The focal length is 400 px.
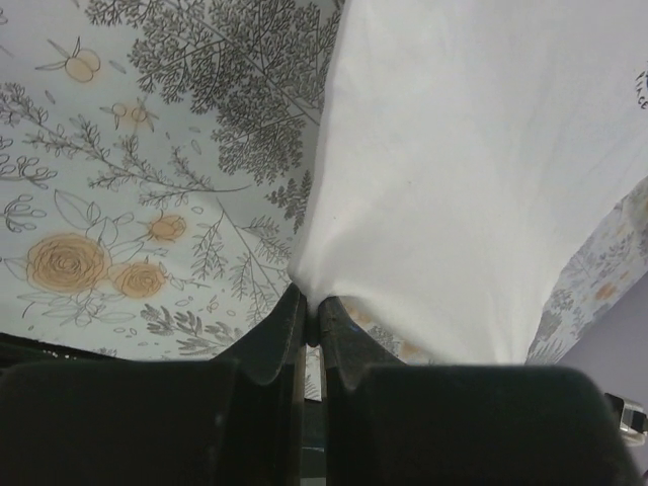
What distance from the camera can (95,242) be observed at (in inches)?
8.65

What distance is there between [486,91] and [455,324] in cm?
17.5

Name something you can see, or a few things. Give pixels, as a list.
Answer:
- cloth (466,162)

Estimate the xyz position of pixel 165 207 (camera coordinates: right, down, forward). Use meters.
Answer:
(-0.087, -0.023, 0.228)

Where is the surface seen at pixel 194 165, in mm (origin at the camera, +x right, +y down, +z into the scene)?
(-68, -46, 224)

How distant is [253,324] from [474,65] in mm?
241

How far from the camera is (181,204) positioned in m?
0.232

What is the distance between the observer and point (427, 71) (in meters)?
0.242

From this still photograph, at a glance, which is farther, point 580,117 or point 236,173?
point 580,117

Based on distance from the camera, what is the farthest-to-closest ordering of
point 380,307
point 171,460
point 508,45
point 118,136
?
point 508,45 > point 380,307 > point 118,136 > point 171,460

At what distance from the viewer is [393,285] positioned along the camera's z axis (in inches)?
9.19

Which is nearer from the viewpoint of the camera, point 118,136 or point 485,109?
point 118,136

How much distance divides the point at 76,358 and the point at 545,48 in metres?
0.384

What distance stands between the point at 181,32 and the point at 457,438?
0.684 ft

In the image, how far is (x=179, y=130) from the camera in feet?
0.688

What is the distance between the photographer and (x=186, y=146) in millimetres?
216

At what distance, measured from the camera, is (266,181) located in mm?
251

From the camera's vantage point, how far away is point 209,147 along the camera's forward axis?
222 mm
